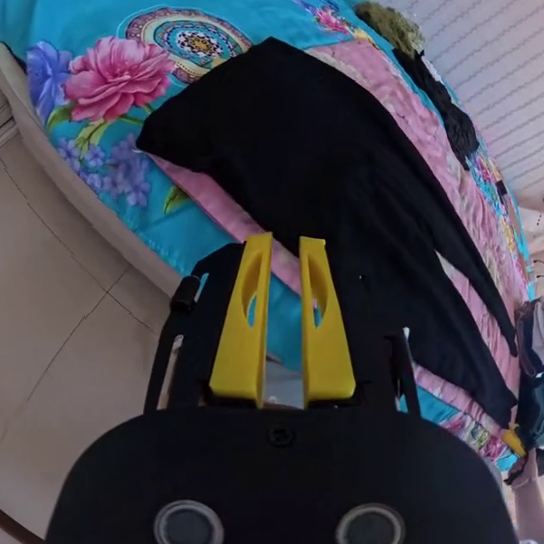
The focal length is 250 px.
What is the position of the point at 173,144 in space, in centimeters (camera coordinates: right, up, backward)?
(-10.6, 12.9, -23.4)

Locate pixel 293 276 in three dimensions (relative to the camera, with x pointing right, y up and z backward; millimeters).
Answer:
(25, -5, -292)

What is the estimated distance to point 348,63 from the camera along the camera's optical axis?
0.490 meters

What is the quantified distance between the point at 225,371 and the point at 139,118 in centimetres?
28.6

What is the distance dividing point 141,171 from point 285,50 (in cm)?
32.8

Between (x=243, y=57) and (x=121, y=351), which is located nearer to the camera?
(x=243, y=57)

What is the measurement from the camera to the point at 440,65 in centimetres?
130.2

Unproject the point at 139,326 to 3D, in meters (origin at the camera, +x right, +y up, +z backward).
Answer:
(-0.411, -0.177, -0.739)

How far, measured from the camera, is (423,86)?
80.4cm

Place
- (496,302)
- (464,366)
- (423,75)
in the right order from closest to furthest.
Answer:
(464,366) → (496,302) → (423,75)

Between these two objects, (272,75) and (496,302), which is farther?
(496,302)

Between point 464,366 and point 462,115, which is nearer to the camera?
point 464,366

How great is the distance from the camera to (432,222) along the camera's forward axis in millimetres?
441

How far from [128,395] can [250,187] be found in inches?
29.19

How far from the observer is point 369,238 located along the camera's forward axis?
330mm

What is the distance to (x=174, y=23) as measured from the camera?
25.3cm

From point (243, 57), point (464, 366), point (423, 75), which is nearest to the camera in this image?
point (243, 57)

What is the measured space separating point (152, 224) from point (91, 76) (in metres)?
0.208

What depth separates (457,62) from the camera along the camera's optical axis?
3.923 ft

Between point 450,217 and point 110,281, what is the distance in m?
0.961

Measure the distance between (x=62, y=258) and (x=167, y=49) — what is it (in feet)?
2.283

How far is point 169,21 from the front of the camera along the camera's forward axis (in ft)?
0.819

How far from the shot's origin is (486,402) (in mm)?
461
